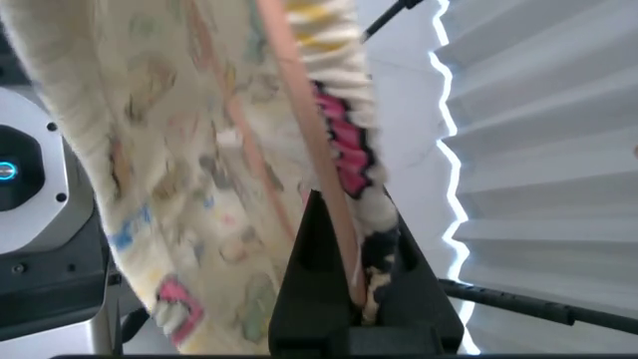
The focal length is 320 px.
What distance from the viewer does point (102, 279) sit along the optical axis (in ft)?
0.94

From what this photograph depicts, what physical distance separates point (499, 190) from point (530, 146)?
19.3 centimetres

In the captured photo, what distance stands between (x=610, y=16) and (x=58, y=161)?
51.55 inches

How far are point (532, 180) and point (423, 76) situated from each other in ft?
2.04

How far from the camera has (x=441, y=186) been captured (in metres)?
1.38

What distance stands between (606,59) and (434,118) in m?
0.60

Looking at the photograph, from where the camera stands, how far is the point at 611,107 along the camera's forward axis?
2.965 feet

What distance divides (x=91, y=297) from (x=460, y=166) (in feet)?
4.57

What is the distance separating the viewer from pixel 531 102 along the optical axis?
3.647ft

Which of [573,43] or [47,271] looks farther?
[573,43]

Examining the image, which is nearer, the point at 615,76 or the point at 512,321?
the point at 615,76

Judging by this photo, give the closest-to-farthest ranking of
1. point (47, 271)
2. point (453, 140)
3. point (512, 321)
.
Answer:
point (47, 271) → point (512, 321) → point (453, 140)

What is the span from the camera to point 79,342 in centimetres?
25.9

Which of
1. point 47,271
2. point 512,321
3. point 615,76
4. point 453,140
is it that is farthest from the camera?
point 453,140

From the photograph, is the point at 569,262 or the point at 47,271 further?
the point at 569,262

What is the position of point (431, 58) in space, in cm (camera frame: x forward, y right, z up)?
(144.4, 51.5, 53.5)

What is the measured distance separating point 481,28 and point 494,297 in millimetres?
1105

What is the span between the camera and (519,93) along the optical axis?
3.783ft

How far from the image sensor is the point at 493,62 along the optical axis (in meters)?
1.25

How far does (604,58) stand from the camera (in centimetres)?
91.9

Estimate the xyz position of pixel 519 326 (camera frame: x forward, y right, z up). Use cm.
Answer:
(114.2, 73.1, -53.4)

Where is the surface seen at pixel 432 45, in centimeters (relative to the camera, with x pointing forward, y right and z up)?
(145.7, 52.5, 59.9)

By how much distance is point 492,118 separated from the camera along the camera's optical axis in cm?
125.3
